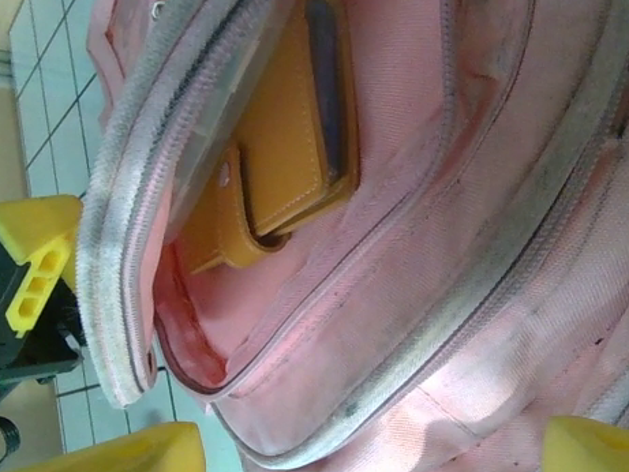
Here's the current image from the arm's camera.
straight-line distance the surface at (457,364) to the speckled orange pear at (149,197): not found
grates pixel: no grates visible
